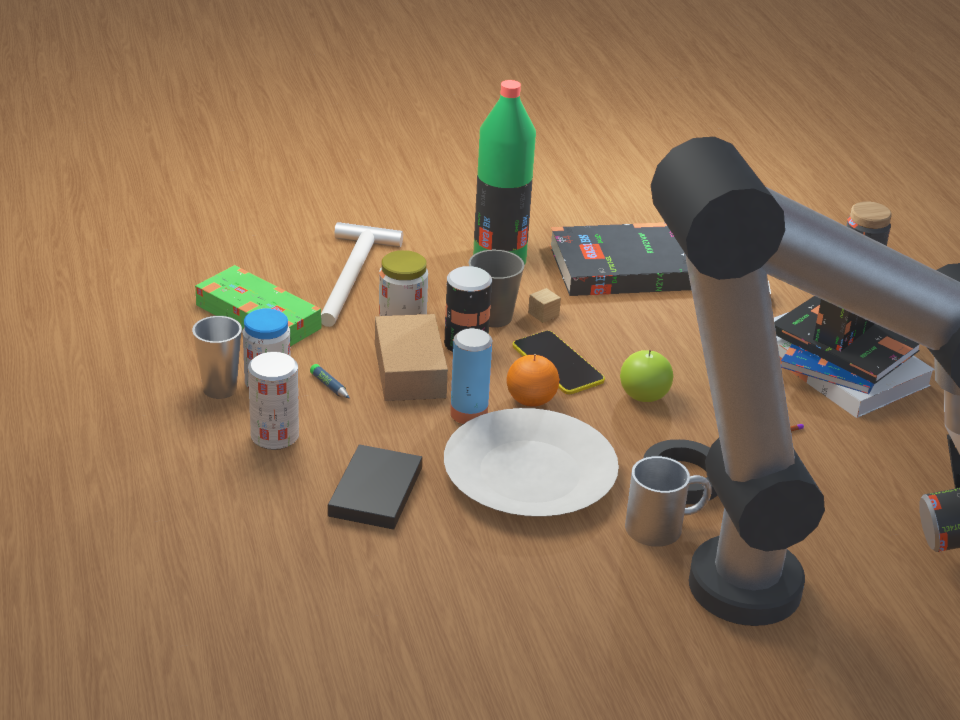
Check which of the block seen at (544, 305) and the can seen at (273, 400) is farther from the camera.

Looks like the block.

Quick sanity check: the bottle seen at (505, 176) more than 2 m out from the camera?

Yes.

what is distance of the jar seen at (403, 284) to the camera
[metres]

2.46 m.

